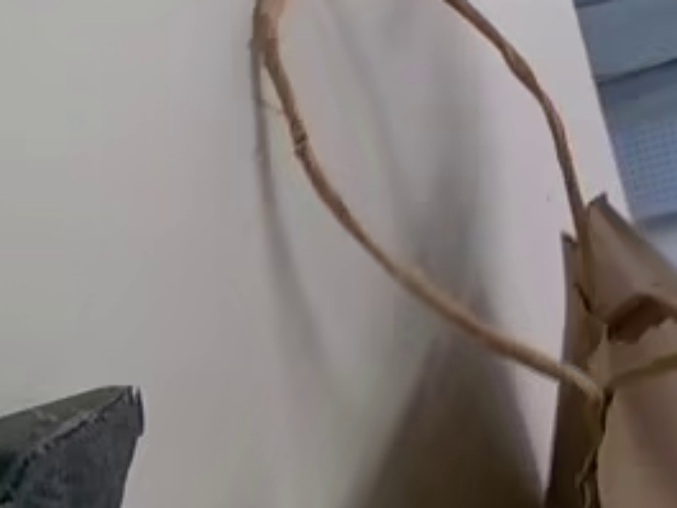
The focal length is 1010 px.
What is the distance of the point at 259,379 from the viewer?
13.9 cm

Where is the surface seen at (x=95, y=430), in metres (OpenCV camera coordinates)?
(-0.021, 0.015, 0.087)

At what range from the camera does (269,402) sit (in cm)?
14.1

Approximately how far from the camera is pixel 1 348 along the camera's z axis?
0.318 feet

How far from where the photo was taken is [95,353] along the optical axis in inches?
4.24

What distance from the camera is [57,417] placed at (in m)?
0.08

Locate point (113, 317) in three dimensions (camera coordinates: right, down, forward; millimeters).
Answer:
(-25, 7, 112)

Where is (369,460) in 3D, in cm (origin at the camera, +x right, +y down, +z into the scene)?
(0.5, 3.5, 16.9)

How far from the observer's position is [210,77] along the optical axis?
0.14 metres

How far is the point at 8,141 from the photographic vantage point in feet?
0.33

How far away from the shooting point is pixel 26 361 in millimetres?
100

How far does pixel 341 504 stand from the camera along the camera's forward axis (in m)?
0.16
